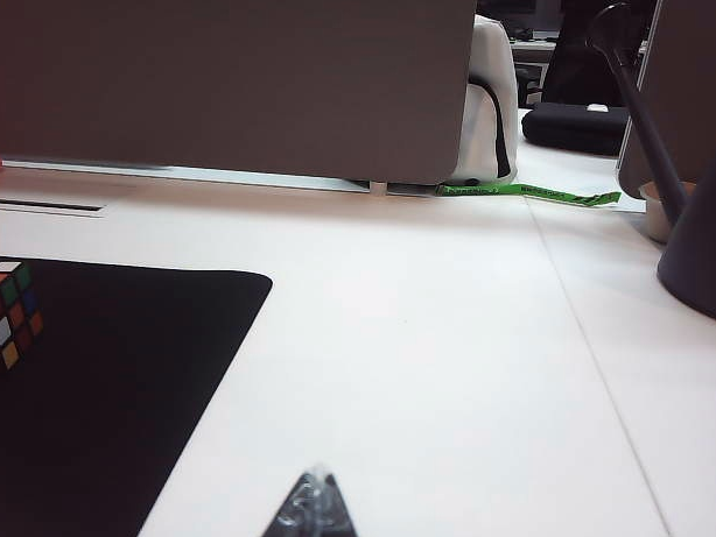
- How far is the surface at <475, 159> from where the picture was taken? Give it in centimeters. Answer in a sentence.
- The surface at <475, 159> has a depth from the camera of 73.9 centimeters.
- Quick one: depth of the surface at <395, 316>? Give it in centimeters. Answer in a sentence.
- The z-distance from the camera to the surface at <395, 316> is 44.7 centimeters.
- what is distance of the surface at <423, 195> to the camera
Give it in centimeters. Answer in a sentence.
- The estimated depth of the surface at <423, 195> from the camera is 72.8 centimeters.
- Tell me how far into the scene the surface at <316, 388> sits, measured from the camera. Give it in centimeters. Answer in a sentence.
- Measured from the camera, the surface at <316, 388> is 36.1 centimeters away.
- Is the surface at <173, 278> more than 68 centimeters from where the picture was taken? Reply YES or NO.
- NO.
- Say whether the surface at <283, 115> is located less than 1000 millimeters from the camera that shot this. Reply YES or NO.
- YES.
